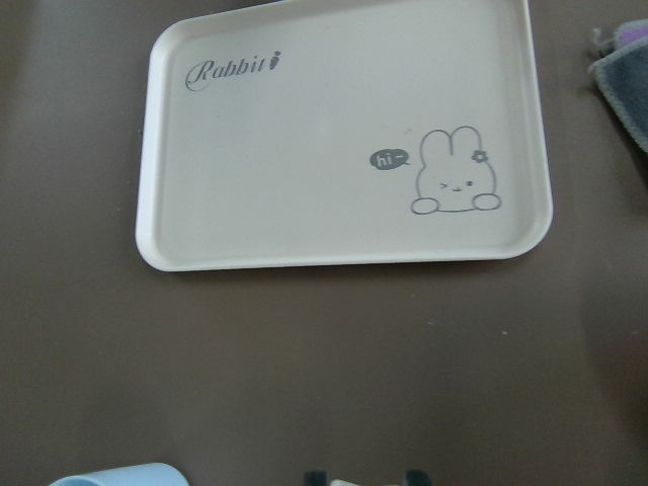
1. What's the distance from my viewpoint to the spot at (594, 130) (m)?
0.314 metres
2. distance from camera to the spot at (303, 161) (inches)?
14.3 inches
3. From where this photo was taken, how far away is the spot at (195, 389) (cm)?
34.9 centimetres
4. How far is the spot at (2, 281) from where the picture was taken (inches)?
16.4 inches
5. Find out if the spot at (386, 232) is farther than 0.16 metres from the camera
Yes
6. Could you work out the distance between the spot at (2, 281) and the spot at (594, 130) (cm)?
49.4 centimetres
